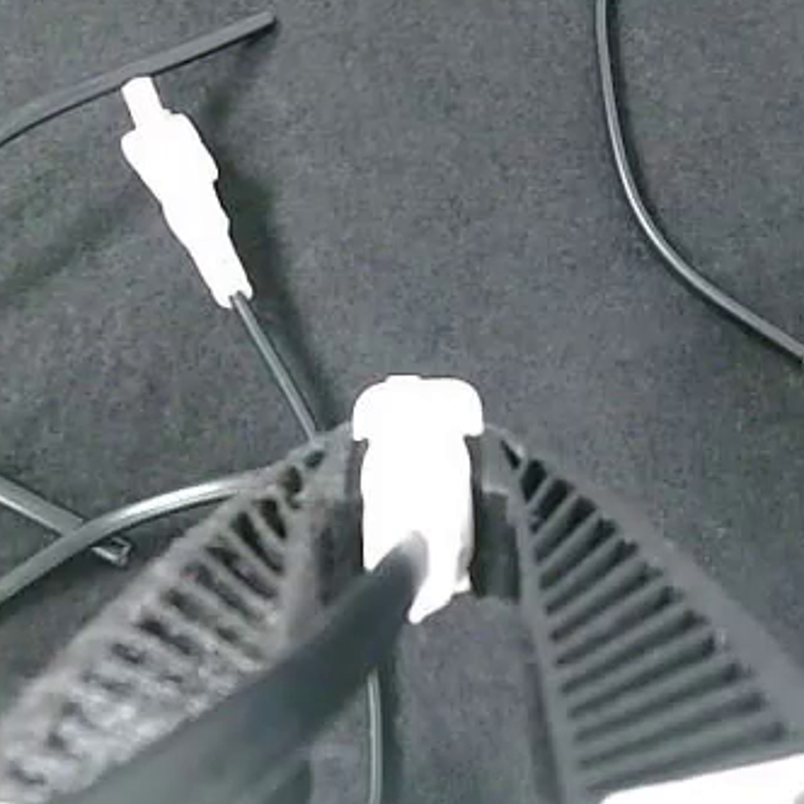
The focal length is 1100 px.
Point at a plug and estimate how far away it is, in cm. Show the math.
Position in the image: (415, 415)
Edges: (362, 500), (471, 500)
Span in the image = 471 - 362 = 109 px
Physical span ≈ 1.3 cm
Depth = focal length · physical span / span in the image = 1100 · 1.3 / 109 = 13.1 cm
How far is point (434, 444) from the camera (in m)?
0.13
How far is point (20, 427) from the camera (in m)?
0.23
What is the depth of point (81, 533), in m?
0.22
